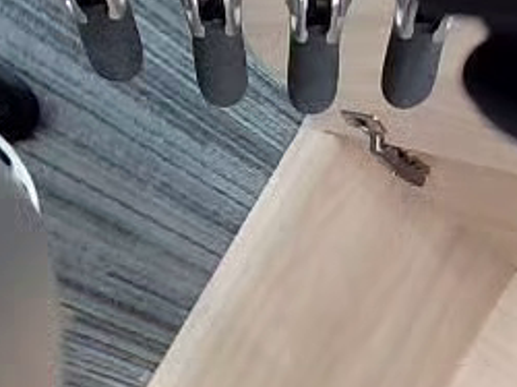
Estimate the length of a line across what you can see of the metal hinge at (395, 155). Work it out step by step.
Actual span ≈ 10.7 cm
Opposite edges: (345, 109), (425, 183)
Apparent span = √((425 - 345)² + (183 - 109)²) = 109 px
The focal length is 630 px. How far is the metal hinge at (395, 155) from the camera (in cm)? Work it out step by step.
Depth = focal length × actual span / apparent span = 630 × 10.7 / 109 = 61.8 cm
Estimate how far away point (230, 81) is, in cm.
17.9
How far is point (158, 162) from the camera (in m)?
0.646
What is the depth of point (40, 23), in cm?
56.5
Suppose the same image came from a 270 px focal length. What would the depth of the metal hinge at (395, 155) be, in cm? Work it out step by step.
Depth = focal length × actual span / apparent span = 270 × 10.7 / 109 = 26.5 cm
